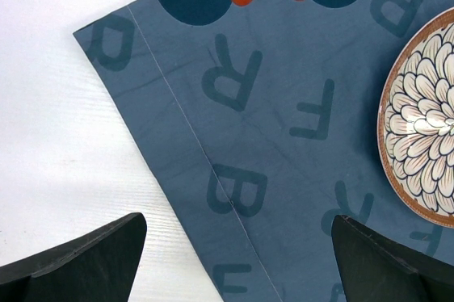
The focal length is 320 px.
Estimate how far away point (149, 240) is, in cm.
29.6
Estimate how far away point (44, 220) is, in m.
0.281
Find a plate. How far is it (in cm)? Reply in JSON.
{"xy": [452, 115], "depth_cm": 30.9}
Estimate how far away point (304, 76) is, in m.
0.289
